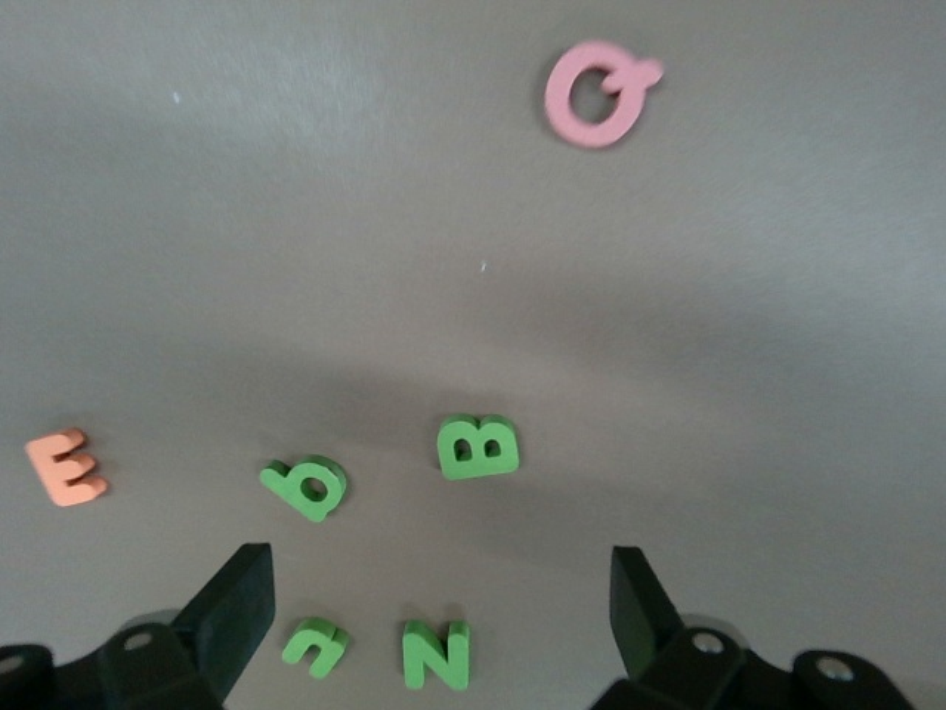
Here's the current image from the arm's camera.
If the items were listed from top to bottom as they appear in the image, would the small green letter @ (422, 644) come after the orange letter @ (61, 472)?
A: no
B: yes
B
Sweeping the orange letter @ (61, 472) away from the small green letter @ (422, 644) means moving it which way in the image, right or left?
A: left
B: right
A
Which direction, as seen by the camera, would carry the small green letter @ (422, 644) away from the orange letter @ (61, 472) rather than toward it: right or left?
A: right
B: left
A
